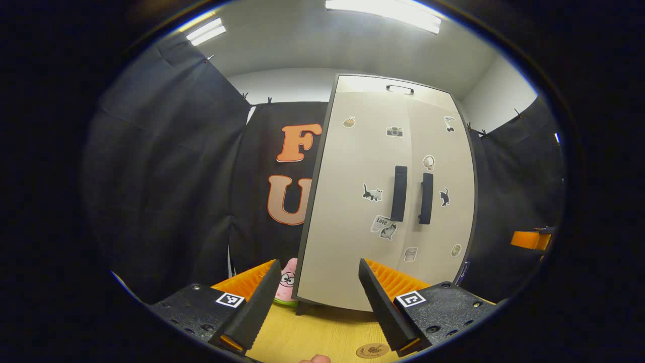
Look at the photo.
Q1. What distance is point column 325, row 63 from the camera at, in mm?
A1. 1332

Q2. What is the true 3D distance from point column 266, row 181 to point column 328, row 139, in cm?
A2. 64.5

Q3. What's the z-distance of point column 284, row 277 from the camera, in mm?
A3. 542

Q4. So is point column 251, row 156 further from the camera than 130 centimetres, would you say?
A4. no

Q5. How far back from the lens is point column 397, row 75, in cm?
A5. 129.6

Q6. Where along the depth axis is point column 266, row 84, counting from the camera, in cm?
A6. 129.8

